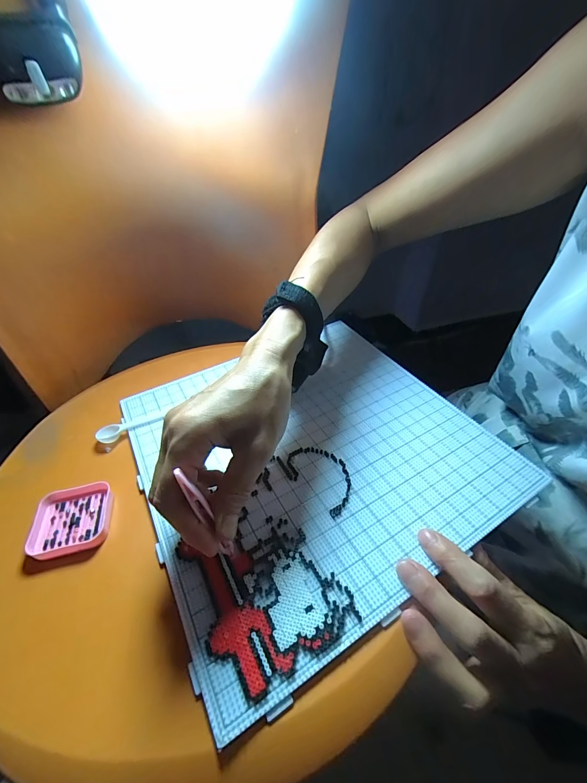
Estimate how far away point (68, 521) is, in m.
0.236
